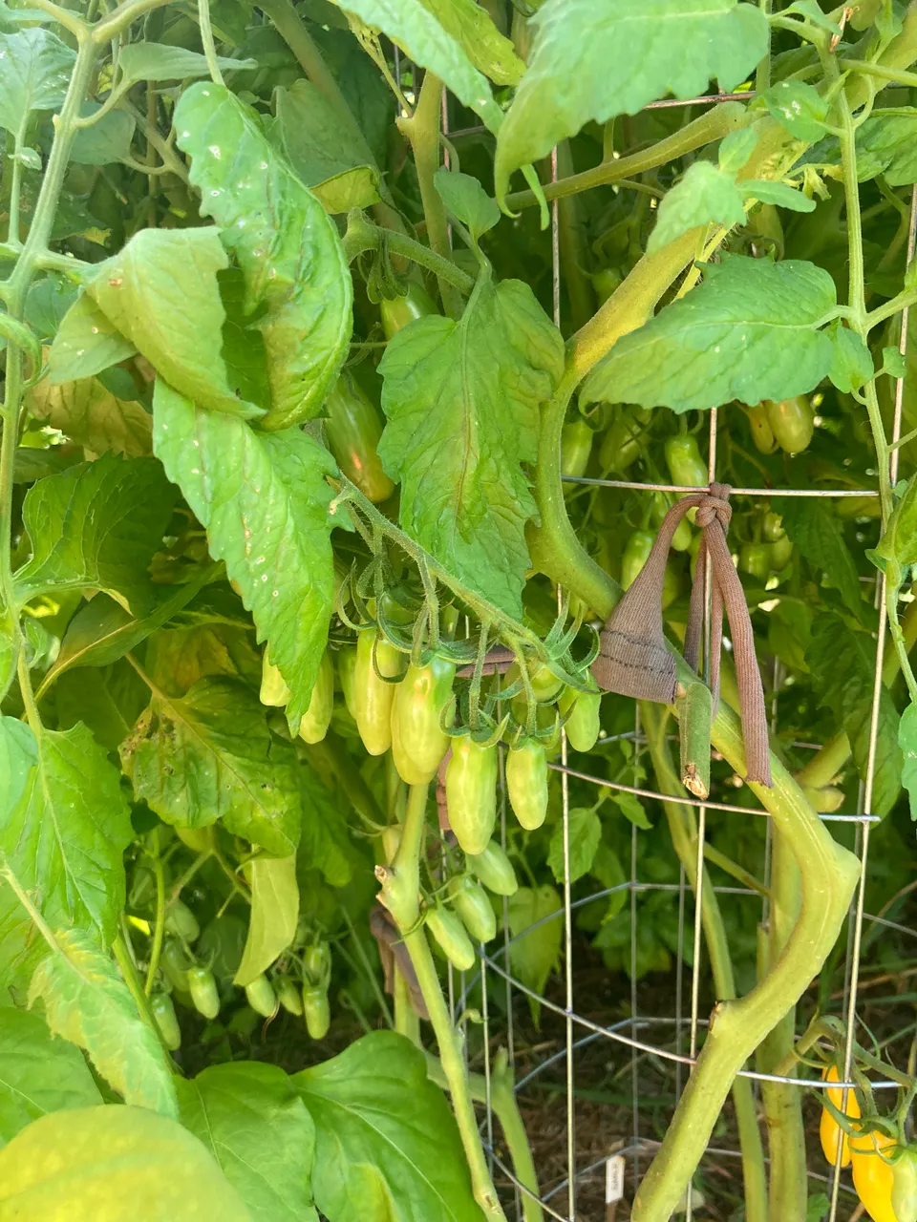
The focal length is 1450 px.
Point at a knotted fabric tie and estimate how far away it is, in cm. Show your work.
Location: (646, 638)
Edges: (672, 506), (749, 780)
Span in pixels = √((749 - 672)² + (780 - 506)²) = 285 px
Real span ≈ 11.7 cm
Depth = focal length × real span / span in pixels = 1450 × 11.7 / 285 = 59.5 cm
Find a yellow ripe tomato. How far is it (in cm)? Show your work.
Location: (832, 1125)
Edges: (832, 1166), (837, 1067)
Span in pixels = √((837 - 832)² + (1166 - 1067)²) = 99 px
Real span ≈ 5.1 cm
Depth = focal length × real span / span in pixels = 1450 × 5.1 / 99 = 74.7 cm
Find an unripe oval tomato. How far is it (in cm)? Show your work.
Location: (356, 437)
Edges: (339, 378), (375, 502)
Span in pixels = √((375 - 339)² + (502 - 378)²) = 129 px
Real span ≈ 5.3 cm
Depth = focal length × real span / span in pixels = 1450 × 5.3 / 129 = 59.6 cm
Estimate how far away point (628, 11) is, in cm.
41.9
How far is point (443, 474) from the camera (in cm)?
55.1
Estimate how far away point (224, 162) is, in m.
0.451
